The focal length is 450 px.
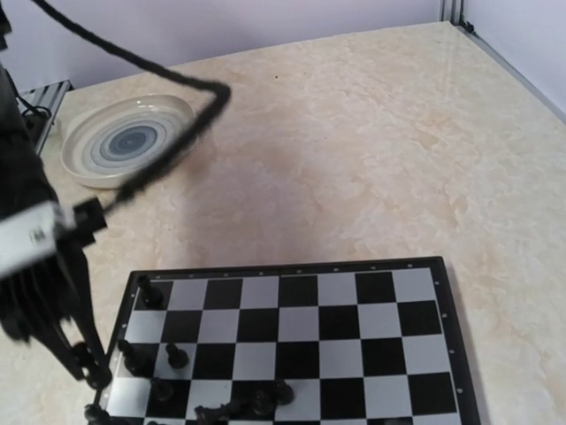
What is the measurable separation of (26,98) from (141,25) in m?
0.258

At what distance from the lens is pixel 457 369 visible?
0.305 meters

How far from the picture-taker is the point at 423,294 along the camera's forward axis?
1.163ft

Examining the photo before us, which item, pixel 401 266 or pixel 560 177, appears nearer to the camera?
pixel 401 266

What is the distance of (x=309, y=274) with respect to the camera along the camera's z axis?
0.384 metres

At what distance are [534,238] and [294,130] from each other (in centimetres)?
30.9

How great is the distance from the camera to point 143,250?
1.476 feet

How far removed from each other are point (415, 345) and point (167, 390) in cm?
18.7

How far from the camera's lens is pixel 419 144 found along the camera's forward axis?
51.7 cm

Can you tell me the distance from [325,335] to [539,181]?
29.9 centimetres

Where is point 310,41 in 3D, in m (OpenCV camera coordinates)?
(0.056, -0.297, 0.755)

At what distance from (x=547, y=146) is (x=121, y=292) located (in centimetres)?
50.2

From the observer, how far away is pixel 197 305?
0.375m

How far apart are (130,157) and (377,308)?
1.202ft

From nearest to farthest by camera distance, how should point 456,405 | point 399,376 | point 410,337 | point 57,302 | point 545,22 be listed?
point 57,302 < point 456,405 < point 399,376 < point 410,337 < point 545,22

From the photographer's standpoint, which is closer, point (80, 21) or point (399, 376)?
point (399, 376)

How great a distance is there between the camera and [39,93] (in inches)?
30.19

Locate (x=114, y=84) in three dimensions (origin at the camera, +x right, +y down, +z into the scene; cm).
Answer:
(-28.2, -22.0, 73.5)

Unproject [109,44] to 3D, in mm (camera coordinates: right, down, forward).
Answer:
(-303, -300, 751)

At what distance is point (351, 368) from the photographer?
0.318 meters

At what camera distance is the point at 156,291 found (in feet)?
1.255

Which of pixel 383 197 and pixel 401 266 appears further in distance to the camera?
pixel 383 197

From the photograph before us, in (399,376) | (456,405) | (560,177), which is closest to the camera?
(456,405)
